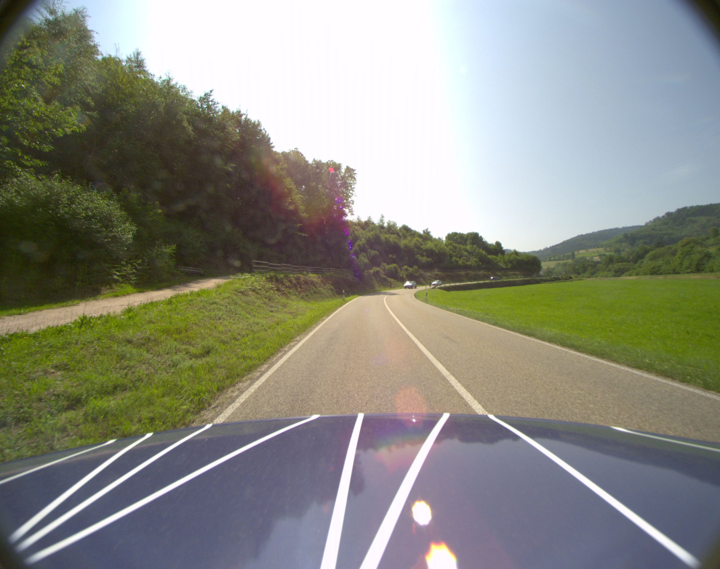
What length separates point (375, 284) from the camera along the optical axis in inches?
2126

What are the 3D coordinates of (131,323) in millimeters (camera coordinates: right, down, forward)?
(-5270, 833, 5786)

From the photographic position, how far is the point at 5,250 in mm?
7876

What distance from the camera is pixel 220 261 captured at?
20.1 m

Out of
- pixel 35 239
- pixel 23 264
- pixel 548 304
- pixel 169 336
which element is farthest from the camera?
pixel 548 304

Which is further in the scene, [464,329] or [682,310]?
[682,310]

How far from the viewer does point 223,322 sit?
7.61 metres

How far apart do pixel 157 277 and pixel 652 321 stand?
24399mm

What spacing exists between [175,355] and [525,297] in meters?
39.8

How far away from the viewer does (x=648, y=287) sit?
36.3 meters

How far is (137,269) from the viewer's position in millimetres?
11271

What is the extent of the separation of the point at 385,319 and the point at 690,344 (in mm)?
10315

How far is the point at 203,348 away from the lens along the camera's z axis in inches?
207

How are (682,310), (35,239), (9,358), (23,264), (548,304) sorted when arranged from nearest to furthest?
(9,358)
(35,239)
(23,264)
(682,310)
(548,304)

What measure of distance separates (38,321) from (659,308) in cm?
3019

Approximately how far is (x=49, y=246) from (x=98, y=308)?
2959mm

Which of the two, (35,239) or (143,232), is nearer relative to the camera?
(35,239)

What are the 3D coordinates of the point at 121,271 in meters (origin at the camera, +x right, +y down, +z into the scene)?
(-9.64, -0.66, 10.15)

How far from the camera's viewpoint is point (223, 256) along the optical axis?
21.2m

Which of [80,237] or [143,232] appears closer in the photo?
[80,237]

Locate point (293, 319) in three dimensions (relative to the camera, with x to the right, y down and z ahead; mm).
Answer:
(-2957, 1416, 11015)

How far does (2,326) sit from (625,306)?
99.5 feet

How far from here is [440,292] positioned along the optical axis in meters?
50.7
